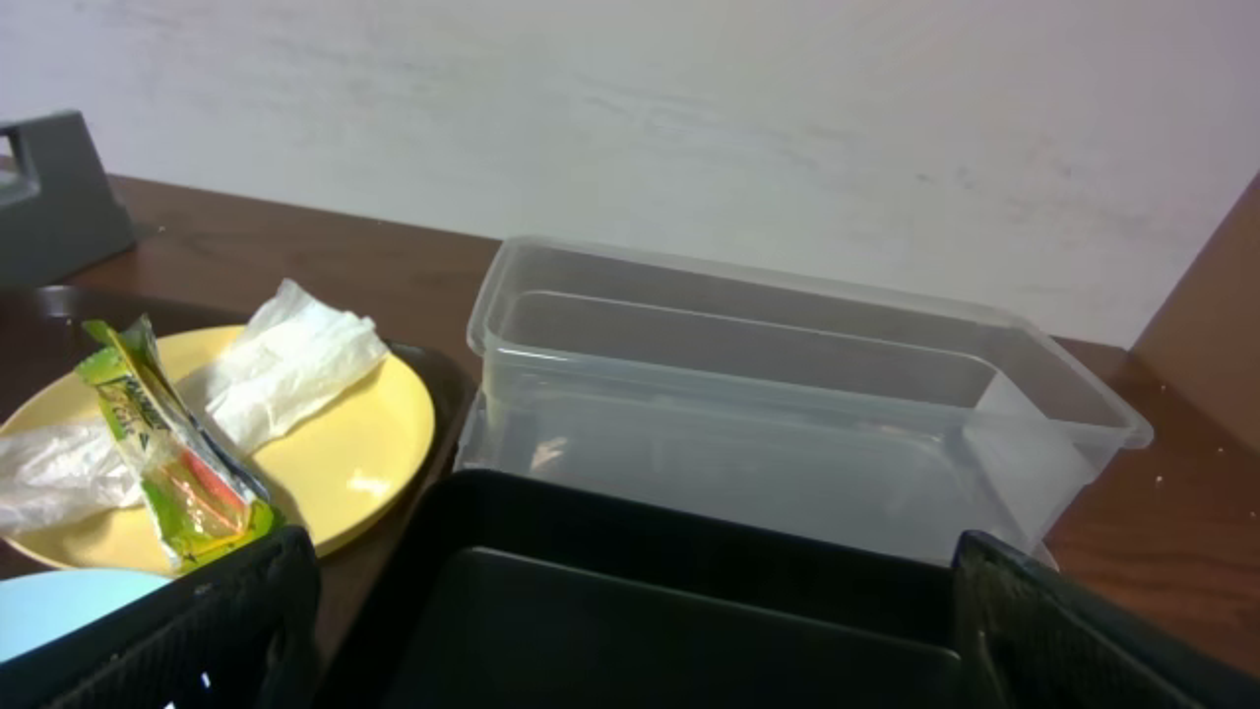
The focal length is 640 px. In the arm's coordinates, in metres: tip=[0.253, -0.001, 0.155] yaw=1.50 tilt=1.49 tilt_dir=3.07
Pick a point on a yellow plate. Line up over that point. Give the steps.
Yellow plate: pixel (339, 465)
Where the gripper would land: below the picture
Offset right in the picture ~ -0.129 m
Offset up in the picture ~ 0.187 m
Picture right, in the arm's axes = (cos(yaw), sin(yaw)) = (cos(1.50), sin(1.50)) = (0.071, 0.997)
Picture up, in the arm's axes = (-sin(yaw), cos(yaw)) = (-0.997, 0.071)
Move = offset right * picture right + offset up * picture up = -0.129 * (0.071, 0.997) + 0.187 * (-0.997, 0.071) = (-0.196, -0.115) m
Target = tip + move = (0.253, -0.001) + (-0.196, -0.115) = (0.057, -0.116) m
Distance to move = sqrt((-0.196)**2 + (-0.115)**2) = 0.227 m
Lined up before moving (within 0.02 m)? 0.227 >= 0.02, so no
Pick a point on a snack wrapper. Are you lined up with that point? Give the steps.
Snack wrapper: pixel (211, 513)
Where the gripper would land: below the picture
Offset right in the picture ~ -0.159 m
Offset up in the picture ~ 0.130 m
Picture right, in the arm's axes = (cos(yaw), sin(yaw)) = (cos(1.50), sin(1.50)) = (0.071, 0.997)
Picture up, in the arm's axes = (-sin(yaw), cos(yaw)) = (-0.997, 0.071)
Move = offset right * picture right + offset up * picture up = -0.159 * (0.071, 0.997) + 0.130 * (-0.997, 0.071) = (-0.141, -0.149) m
Target = tip + move = (0.253, -0.001) + (-0.141, -0.149) = (0.112, -0.150) m
Distance to move = sqrt((-0.141)**2 + (-0.149)**2) = 0.205 m
Lined up (within 0.02 m)? 0.205 >= 0.02, so no
